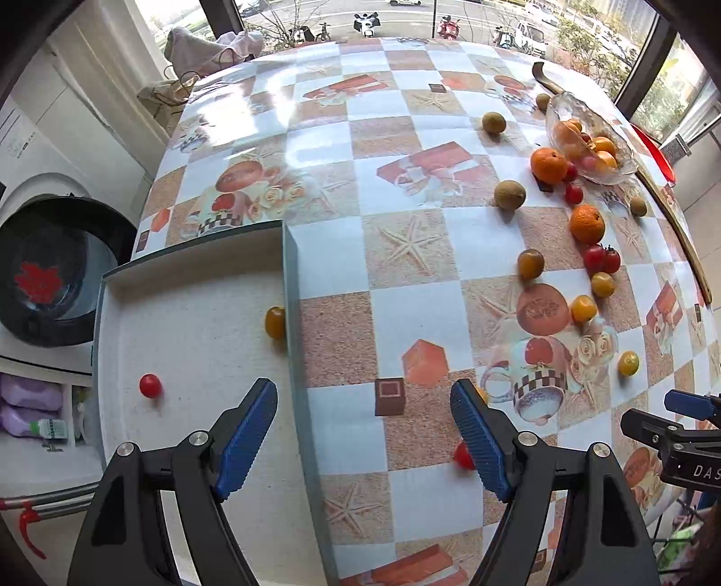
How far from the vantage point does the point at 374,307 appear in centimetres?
19.3

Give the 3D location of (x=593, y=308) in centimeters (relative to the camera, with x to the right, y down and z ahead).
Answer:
(18.0, 0.0, 16.2)

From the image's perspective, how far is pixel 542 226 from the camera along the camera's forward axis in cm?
20.0

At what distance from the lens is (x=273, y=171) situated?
0.763 feet

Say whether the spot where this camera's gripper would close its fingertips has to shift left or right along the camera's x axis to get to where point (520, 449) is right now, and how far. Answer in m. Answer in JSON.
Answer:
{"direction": "right", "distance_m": 0.047}

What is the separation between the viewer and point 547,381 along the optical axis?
0.17 meters

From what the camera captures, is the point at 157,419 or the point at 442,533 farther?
the point at 157,419

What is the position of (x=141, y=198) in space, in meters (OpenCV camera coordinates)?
(-1.070, -0.530, 0.944)

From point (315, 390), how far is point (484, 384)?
11.6 centimetres

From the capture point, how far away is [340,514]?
0.16 meters

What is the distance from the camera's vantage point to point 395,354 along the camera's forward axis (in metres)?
0.18

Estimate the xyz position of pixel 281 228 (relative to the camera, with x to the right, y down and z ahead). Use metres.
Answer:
(-0.058, -0.056, 0.185)

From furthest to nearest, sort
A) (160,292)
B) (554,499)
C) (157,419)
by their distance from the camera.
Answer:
(160,292), (157,419), (554,499)

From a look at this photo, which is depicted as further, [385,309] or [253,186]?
[253,186]

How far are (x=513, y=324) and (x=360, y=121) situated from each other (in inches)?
9.55

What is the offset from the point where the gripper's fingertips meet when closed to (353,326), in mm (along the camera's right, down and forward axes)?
(-6, -22, 60)

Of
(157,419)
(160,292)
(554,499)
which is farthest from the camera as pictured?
(160,292)

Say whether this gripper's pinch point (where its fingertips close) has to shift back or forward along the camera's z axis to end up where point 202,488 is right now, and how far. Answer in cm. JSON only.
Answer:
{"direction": "back", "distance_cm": 8.0}

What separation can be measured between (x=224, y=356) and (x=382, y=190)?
0.18m

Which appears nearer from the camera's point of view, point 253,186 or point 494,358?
point 494,358

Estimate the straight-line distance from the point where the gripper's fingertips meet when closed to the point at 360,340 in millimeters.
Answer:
59

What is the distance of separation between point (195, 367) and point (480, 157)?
311 millimetres

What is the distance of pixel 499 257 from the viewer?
0.642 feet

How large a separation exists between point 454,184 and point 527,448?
0.21 metres

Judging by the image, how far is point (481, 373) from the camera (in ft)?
0.57

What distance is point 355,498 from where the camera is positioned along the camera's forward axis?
0.524 feet

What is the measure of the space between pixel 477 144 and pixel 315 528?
1.124ft
